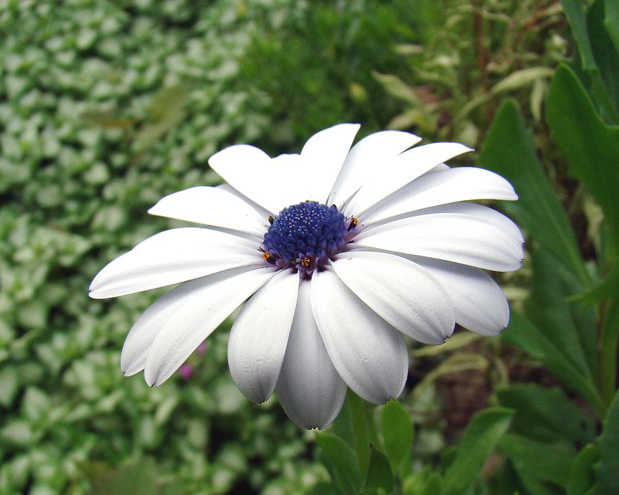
Depth of the white daisy flower from the viewer in m?
0.132 m
How far from the camera would you say the flower disc florets is in m?
0.132 m
How far back from the lens is pixel (262, 172) in m?
0.149 m
Tell me the distance from the camera to the white petal at pixel (448, 240). Measure in m.
0.120 m
what's the real distance the white daisy flower at pixel (320, 268) to the green leaf at pixel (529, 188)
Measure in m.
0.056 m
Quick one: depth of the green leaf at pixel (529, 188) in m?
0.168 m
